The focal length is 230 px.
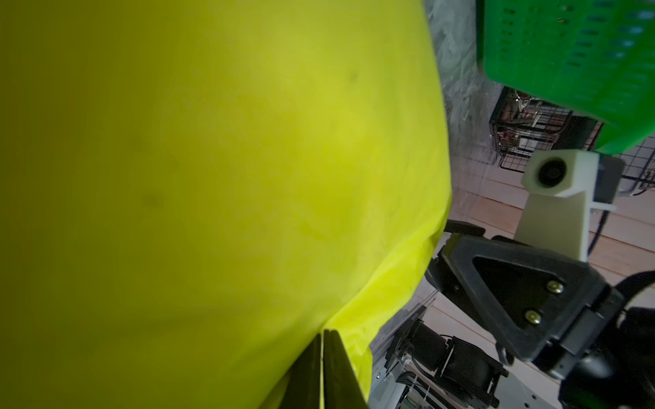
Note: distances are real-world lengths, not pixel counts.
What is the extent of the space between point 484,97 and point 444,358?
0.403 meters

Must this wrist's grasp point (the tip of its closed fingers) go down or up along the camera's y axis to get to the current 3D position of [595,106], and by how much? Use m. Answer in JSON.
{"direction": "up", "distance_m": 0.105}

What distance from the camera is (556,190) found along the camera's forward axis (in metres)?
0.158

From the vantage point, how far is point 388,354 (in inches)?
15.35

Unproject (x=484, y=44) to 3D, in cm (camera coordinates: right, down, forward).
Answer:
(10.3, -9.8, 14.6)

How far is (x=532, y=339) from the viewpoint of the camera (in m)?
0.132

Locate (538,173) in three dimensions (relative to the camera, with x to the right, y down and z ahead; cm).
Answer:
(16.3, -2.4, 17.2)

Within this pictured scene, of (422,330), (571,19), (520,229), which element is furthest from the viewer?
(422,330)

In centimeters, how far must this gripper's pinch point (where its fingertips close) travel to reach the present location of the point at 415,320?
43.1

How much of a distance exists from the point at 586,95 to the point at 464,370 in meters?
0.411

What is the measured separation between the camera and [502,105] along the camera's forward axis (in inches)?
11.35

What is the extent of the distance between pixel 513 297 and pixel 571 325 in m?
0.031

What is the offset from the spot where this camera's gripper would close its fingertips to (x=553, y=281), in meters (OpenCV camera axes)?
(0.134, -0.010, 0.037)

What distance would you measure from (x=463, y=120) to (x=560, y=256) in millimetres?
126

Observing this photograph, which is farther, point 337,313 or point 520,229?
point 520,229

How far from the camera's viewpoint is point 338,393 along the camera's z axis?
0.062 metres

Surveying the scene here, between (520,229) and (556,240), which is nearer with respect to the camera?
(556,240)

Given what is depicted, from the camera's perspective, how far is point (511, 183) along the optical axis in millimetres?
596

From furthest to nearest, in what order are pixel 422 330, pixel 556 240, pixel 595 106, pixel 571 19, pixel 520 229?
pixel 422 330 → pixel 520 229 → pixel 556 240 → pixel 595 106 → pixel 571 19

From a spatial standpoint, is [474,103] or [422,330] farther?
[422,330]

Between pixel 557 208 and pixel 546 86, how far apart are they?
0.080m

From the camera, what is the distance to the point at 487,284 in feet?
0.471

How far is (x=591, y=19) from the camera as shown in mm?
101

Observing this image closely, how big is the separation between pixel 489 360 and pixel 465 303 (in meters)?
0.349

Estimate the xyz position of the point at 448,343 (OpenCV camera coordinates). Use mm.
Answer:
(236, 239, 429)

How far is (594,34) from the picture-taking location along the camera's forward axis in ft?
0.346
